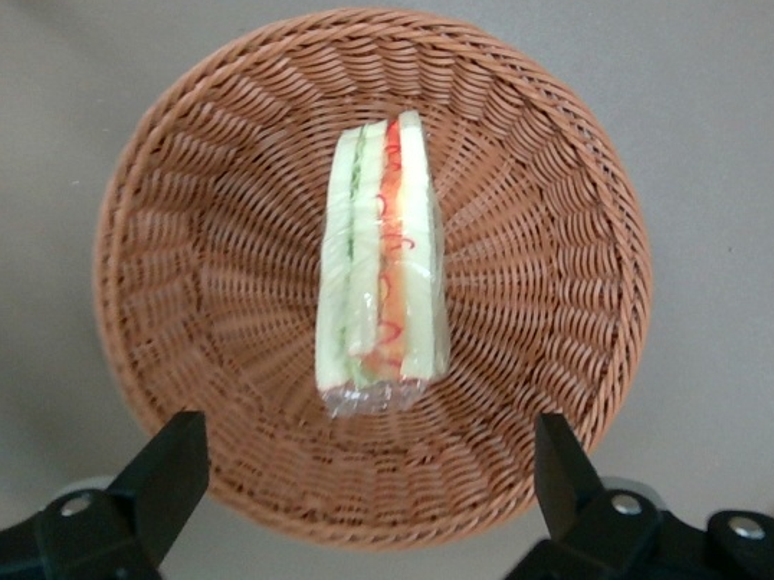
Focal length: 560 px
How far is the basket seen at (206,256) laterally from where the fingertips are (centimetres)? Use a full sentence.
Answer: The lateral offset of the basket seen at (206,256) from the gripper fingertips is 11.3 centimetres left.
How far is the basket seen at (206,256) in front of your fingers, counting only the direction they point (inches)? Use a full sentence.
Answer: Only counting the approach direction, the basket seen at (206,256) is forward of the fingertip plane by 6.9 inches.
